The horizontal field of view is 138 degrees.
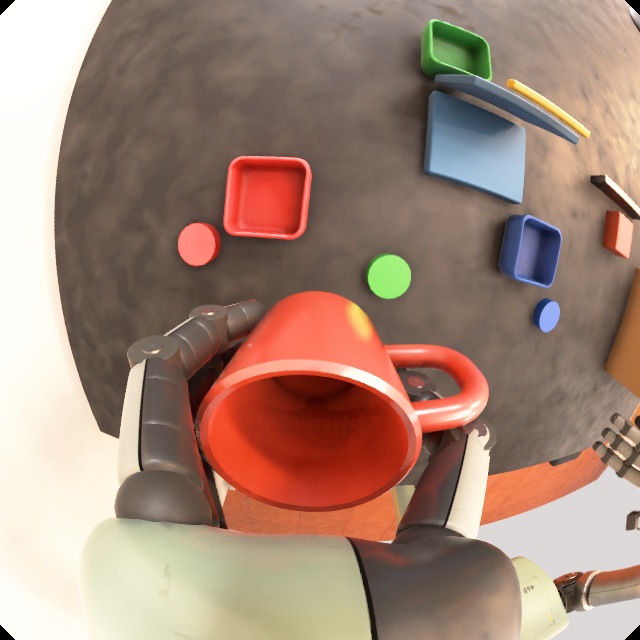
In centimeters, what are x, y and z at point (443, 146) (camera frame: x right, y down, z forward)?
(9.9, -13.9, 16.6)

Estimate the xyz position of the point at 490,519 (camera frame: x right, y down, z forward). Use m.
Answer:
(1.769, 2.070, 1.807)

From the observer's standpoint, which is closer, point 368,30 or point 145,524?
point 145,524

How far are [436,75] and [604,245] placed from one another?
288 mm

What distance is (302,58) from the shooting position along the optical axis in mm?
150

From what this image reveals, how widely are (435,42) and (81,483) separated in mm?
837

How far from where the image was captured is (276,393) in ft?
0.438

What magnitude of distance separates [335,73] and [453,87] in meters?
0.099

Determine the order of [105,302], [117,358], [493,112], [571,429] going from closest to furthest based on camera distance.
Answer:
[493,112], [105,302], [117,358], [571,429]

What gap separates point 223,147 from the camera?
18.1 centimetres

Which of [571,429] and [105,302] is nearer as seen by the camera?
[105,302]

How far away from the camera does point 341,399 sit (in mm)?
136

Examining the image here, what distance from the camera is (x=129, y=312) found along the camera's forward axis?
234 millimetres

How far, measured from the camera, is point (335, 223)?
204 millimetres

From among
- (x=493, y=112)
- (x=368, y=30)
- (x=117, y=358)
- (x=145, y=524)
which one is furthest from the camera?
(x=117, y=358)

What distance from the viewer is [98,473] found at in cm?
36.1

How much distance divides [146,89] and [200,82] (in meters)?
0.065

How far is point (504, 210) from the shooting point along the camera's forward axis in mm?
193

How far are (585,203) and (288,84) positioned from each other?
34.3 cm

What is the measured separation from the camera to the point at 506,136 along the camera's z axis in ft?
0.511

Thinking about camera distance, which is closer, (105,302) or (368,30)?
(368,30)

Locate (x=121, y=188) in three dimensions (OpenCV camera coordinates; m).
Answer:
(-0.195, -0.129, 0.188)

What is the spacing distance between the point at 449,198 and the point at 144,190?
27.5cm
